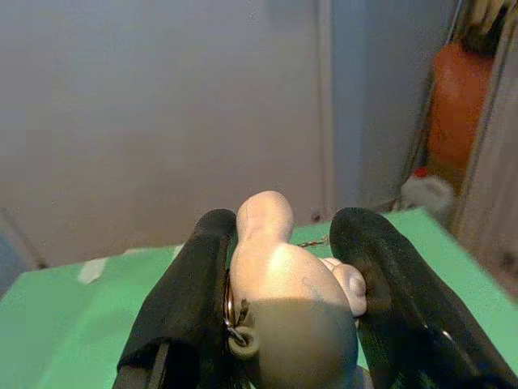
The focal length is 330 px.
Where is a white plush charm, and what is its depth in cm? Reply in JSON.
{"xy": [303, 299], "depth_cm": 6.2}
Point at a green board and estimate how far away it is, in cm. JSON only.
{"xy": [65, 328], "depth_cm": 37.2}
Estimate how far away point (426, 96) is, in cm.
101.7
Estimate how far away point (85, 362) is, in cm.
33.5
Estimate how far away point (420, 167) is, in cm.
107.7
